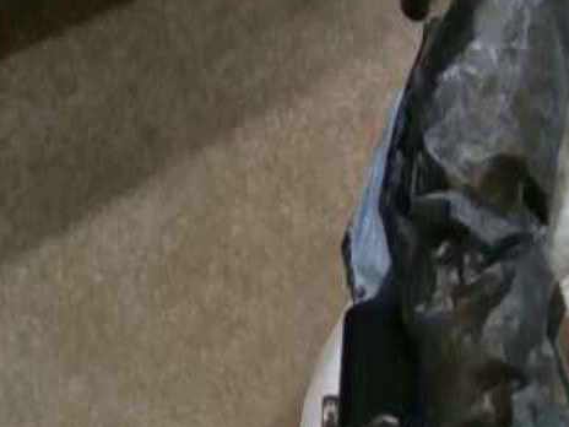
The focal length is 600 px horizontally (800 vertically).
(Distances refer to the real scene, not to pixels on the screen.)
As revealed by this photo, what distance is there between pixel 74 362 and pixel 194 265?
9.0 cm

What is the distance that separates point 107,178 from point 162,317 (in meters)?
0.092

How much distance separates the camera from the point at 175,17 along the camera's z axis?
0.526 meters

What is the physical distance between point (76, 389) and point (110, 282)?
2.31 inches

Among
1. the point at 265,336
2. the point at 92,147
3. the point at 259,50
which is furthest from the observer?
the point at 259,50

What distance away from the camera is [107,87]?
0.490 metres

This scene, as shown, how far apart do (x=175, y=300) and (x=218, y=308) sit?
0.095ft

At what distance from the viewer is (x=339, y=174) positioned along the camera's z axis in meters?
0.479

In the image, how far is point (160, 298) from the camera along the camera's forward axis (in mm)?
424

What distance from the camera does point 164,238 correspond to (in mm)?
443

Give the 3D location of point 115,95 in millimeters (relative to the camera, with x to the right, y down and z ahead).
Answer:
(-124, -66, 488)

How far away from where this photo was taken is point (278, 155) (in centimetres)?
48.0

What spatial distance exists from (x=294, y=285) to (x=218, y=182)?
8.4 cm

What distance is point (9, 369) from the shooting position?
397mm

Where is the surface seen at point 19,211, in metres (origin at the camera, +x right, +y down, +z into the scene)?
(-0.177, 0.001, 0.441)

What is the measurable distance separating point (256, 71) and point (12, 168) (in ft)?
0.612

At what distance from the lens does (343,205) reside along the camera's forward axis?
46.8 cm

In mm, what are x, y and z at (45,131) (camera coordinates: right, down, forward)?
(-169, -42, 470)

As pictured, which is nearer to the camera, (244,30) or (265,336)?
(265,336)

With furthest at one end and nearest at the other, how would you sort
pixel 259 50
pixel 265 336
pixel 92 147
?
pixel 259 50, pixel 92 147, pixel 265 336

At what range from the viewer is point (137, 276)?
429 mm

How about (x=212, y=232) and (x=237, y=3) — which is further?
(x=237, y=3)
